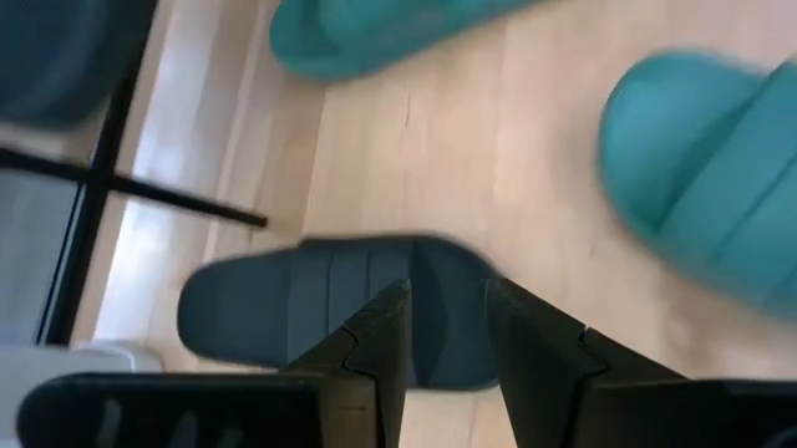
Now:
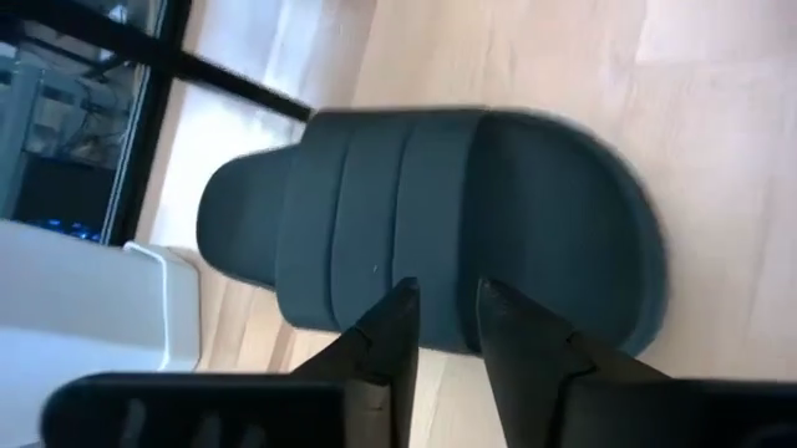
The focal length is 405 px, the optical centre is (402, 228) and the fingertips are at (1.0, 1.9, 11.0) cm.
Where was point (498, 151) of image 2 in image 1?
[426, 267]
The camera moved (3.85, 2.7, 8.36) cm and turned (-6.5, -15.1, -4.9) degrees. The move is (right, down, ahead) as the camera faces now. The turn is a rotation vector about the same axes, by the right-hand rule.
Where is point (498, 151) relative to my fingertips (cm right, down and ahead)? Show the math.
Match in image 1: (426, 267)
Lens distortion: small
Without the rotation = (426, 267) rotated by (6.5, 15.1, 4.9) degrees = (535, 228)
Parallax in y = 228 - 151 = 77 px
Pixels from centre = 228 - 228 = 0 px
Depth = (focal length * move down - pixels from centre * move ahead) / parallax = (405 * 2.7 - 0 * 8.36) / 77 = (1093.5 - 0) / 77 = 1093.5 / 77 = 14.2 cm
Right of the camera = (x - centre x) * depth / focal length = (498 - 402) * 14.2 / 405 = 3.4 cm
Down from the camera = (y - centre y) * depth / focal length = (151 - 228) * 14.2 / 405 = -2.7 cm
Offset = (right, down, depth) - fingertips = (3.4, -2.7, 14.2) - (1.0, 1.9, 11.0) = (2.4, -4.6, 3.2) cm
Is that point where the fingertips would close? no
